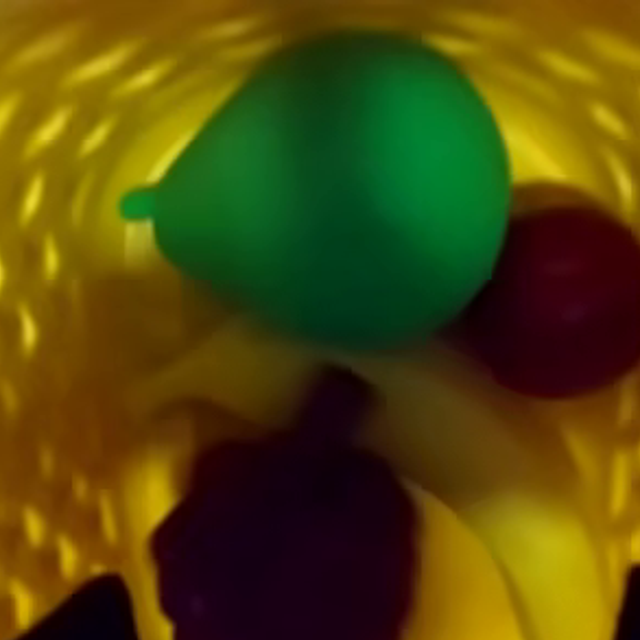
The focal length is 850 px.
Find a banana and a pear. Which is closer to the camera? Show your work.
Banana: pixel (527, 525), depth ≈ 21.0 cm
Pear: pixel (341, 186), depth ≈ 15.2 cm
Comparison: 15.2 < 21.0
Closer to the camera: pear
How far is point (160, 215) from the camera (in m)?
0.188
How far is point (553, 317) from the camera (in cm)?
18.5
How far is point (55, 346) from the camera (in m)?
0.181
